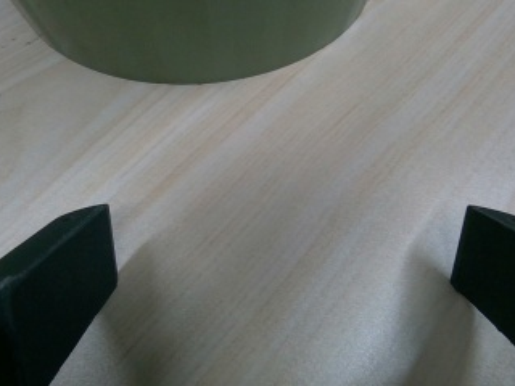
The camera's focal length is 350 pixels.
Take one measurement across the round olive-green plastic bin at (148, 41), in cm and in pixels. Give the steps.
Actual size ≈ 10.5 cm
Opposite edges: (49, 41), (329, 41)
Apparent size = 329 − 49 = 280 px
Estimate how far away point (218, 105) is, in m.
0.124
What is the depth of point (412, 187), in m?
0.109
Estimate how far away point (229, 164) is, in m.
0.113
